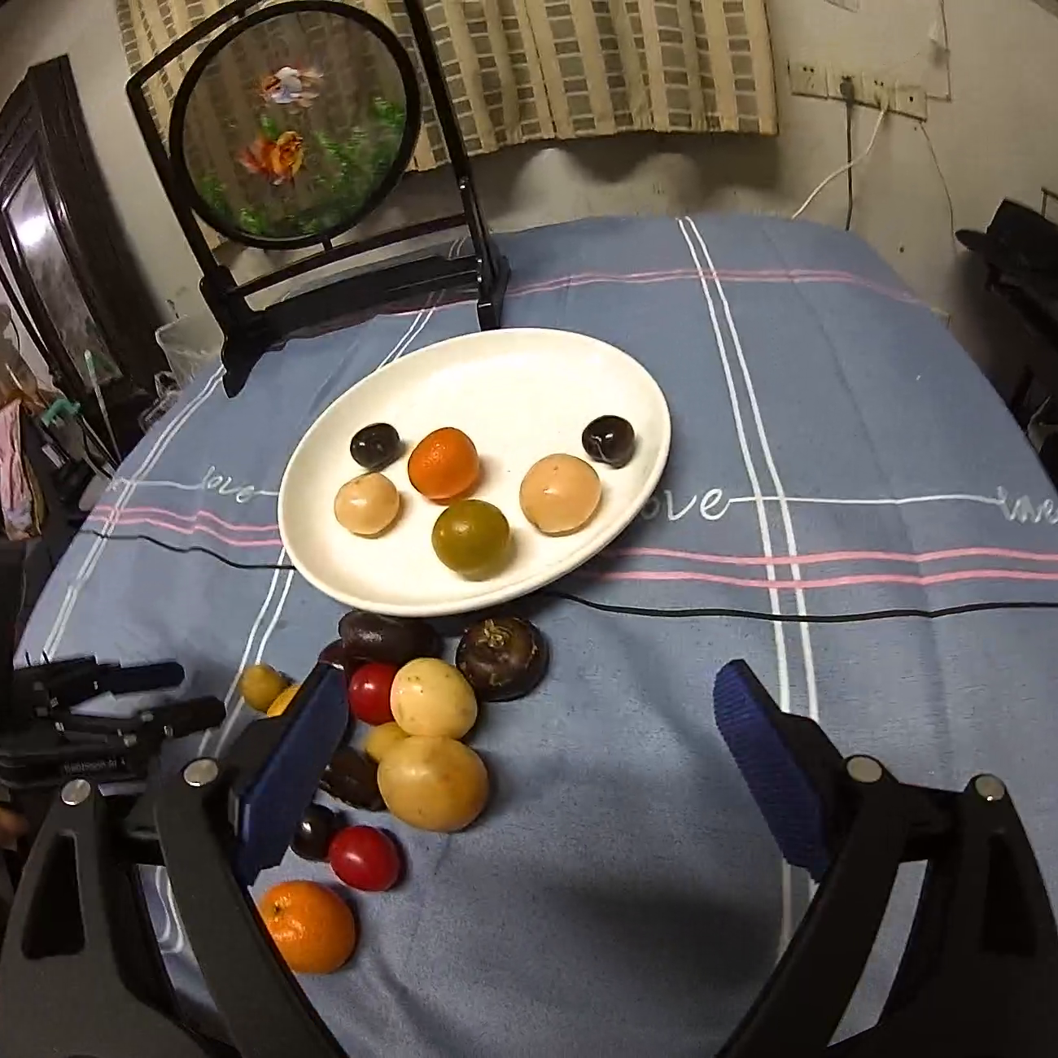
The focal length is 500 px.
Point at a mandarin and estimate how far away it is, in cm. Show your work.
Pixel: (443, 461)
Edge pixels: (419, 491), (470, 439)
Size in the image = √((470 - 419)² + (491 - 439)²) = 73 px
Real size ≈ 4.4 cm
Depth = focal length · real size / size in the image = 500 · 4.4 / 73 = 30.1 cm
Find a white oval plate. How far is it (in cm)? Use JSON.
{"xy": [524, 391], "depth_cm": 36.3}
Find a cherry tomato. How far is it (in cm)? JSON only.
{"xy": [361, 854], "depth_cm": 16.9}
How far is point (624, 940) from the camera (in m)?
0.14
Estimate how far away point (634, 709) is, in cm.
20.8
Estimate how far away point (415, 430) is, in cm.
36.3
